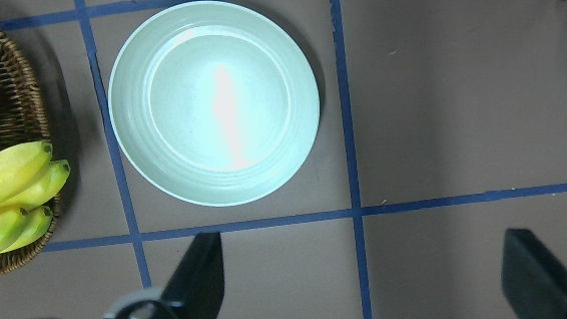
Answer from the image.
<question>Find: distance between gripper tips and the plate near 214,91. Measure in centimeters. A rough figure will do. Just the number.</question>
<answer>33</answer>
